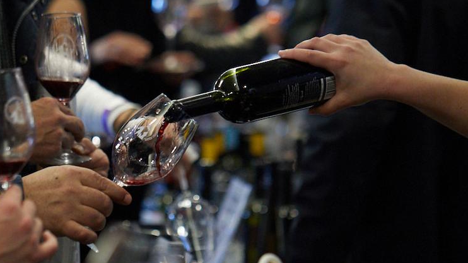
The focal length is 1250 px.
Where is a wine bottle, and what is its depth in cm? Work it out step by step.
Pixel: (258, 92)
Edges: (168, 111), (333, 78)
Size in the image = sqrt((333 - 168)**2 + (111 - 78)**2) = 168 px
Physical size ~ 25.7 cm
Distance = focal length * physical size / size in the image = 1250 * 25.7 / 168 = 191.2 cm
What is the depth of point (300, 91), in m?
1.928
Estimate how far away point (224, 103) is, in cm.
190.9
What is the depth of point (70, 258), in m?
2.151
